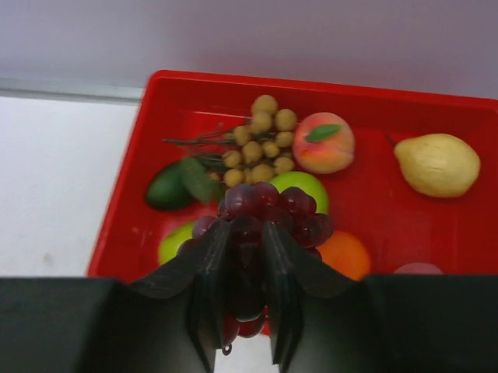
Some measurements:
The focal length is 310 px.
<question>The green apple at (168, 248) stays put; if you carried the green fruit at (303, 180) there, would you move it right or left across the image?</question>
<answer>Left</answer>
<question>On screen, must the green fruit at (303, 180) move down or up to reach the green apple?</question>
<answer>Down</answer>
